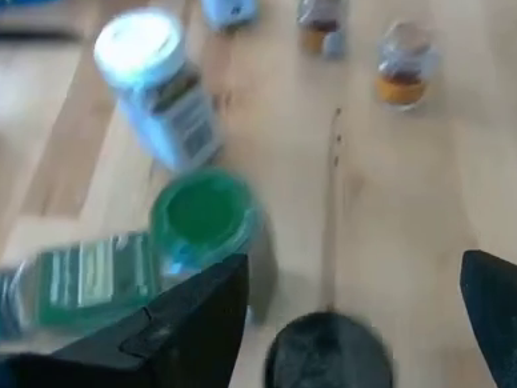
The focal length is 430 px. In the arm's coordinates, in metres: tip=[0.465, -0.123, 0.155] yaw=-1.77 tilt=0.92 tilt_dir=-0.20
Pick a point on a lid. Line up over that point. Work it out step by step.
Lid: pixel (328, 374)
Where the gripper would land: (341, 323)
Error right in the image ≈ -0.005 m
Error up in the image ≈ -0.016 m
Image right, in the arm's axes = (cos(yaw), sin(yaw)) = (cos(-1.77), sin(-1.77)) = (-0.198, -0.980)
Image up, in the arm's axes = (-sin(yaw), cos(yaw)) = (0.980, -0.198)
Move = error right × image right + error up × image up = -0.005 × (-0.198, -0.980) + (-0.016) × (0.980, -0.198) = (-0.015, 0.008) m
Target = tip + move = (0.465, -0.123) + (-0.015, 0.008) = (0.450, -0.115) m
Distance to move = √((-0.015)² + 0.008²) = 0.017 m
Already lined up (within 0.02 m)? 0.017 < 0.02, so yes
